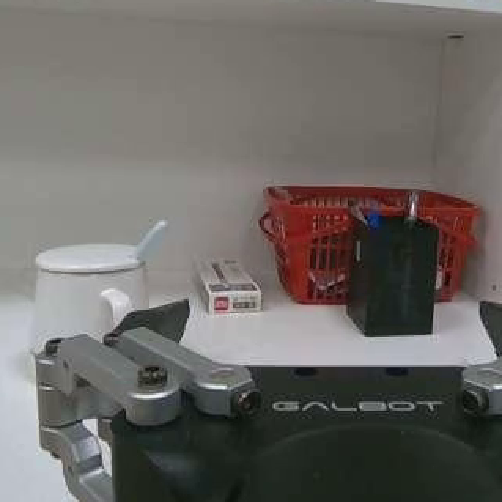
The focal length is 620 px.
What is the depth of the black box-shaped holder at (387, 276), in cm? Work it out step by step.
True size: about 8.4 cm
Edge pixels: (351, 274), (434, 280)
Apparent size = sqrt((434 - 351)^2 + (280 - 274)^2) = 83 px
Depth = focal length * true size / apparent size = 620 * 8.4 / 83 = 62.7 cm
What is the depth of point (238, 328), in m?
0.613
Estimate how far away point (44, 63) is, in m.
0.765
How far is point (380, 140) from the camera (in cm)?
86.7
